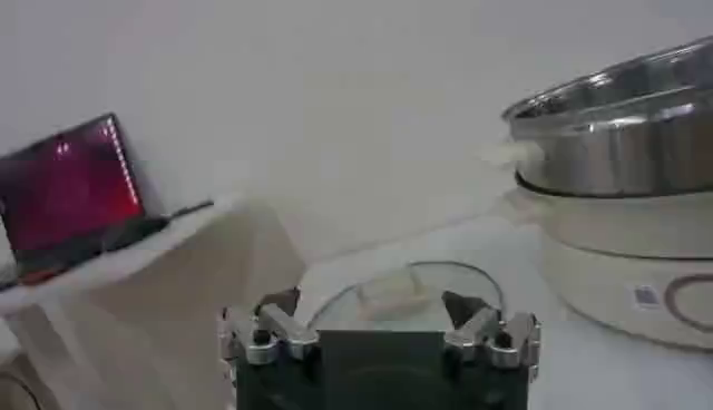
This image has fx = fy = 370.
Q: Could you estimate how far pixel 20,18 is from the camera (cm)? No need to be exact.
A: approximately 77 centimeters
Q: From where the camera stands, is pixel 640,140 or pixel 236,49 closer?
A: pixel 640,140
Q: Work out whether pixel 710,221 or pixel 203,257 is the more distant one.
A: pixel 203,257
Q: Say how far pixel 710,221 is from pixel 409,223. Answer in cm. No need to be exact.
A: approximately 54 centimeters
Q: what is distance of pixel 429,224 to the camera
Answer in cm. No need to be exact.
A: approximately 77 centimeters
